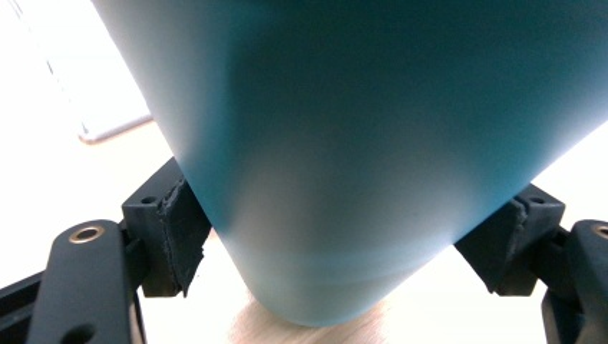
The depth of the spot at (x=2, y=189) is 15 cm.
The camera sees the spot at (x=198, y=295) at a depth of 13 cm.
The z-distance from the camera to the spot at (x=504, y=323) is 13 cm.
